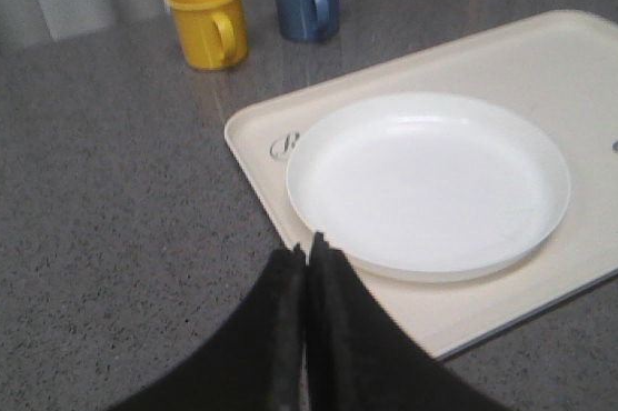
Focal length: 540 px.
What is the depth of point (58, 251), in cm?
36.8
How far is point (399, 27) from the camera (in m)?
0.610
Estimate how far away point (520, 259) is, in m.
0.320
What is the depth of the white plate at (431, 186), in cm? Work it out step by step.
Real span ≈ 18.2 cm
Edge pixels: (287, 187), (569, 187)
Span in pixels = 569 - 287 = 282 px
Depth = focal length * real span / span in pixels = 540 * 18.2 / 282 = 34.9 cm
